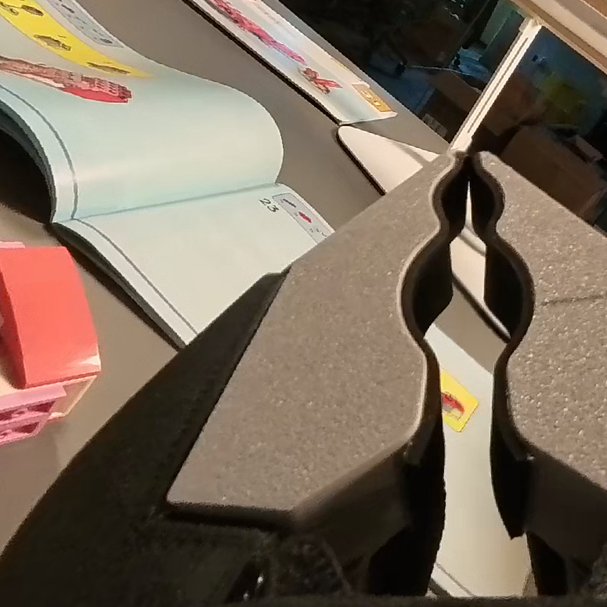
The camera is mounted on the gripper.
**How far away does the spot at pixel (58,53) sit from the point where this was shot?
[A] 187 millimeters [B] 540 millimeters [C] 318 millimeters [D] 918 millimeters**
[C]

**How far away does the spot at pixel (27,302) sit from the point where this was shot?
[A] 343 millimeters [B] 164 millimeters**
[B]

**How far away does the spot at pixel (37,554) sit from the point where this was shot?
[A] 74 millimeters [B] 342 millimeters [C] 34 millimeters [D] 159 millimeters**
[A]

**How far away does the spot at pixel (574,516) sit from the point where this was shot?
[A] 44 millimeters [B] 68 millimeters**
[B]

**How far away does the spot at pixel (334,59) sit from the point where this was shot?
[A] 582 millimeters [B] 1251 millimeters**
[A]

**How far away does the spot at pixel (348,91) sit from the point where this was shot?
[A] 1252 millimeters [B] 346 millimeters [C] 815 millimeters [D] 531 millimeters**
[D]

